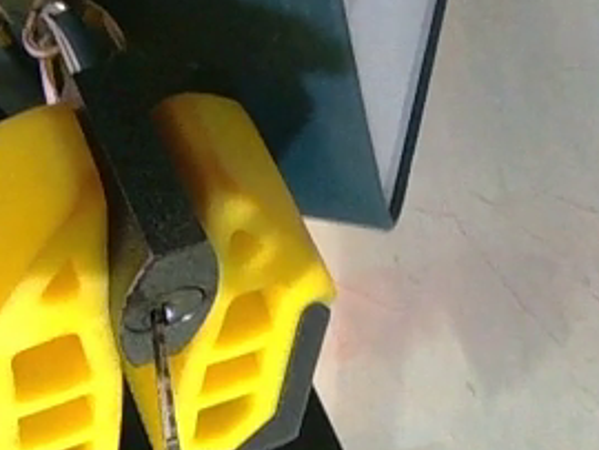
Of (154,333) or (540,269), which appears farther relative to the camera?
(540,269)

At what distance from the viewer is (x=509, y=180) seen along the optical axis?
25.9 centimetres

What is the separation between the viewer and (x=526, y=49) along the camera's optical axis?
0.779ft

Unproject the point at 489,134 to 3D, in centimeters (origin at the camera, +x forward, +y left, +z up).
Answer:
(26.3, -5.4, 2.7)

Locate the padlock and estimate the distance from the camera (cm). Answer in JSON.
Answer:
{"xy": [156, 236], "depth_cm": 9.7}

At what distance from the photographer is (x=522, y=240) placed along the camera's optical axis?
0.258 m

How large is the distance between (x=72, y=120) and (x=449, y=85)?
0.193 meters

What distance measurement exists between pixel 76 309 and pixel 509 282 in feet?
0.623

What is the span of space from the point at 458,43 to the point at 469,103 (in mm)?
18

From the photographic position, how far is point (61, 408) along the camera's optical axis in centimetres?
11.6

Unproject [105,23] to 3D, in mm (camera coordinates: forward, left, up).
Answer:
(117, 27, 28)

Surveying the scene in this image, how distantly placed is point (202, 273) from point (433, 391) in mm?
251

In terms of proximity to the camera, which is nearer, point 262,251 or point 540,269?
point 262,251

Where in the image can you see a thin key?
(167, 389)

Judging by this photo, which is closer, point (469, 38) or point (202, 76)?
point (202, 76)

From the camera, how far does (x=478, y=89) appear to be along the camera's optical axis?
0.265 m

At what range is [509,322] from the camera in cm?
27.6

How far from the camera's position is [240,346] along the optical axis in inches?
4.82

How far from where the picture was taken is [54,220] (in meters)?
0.100
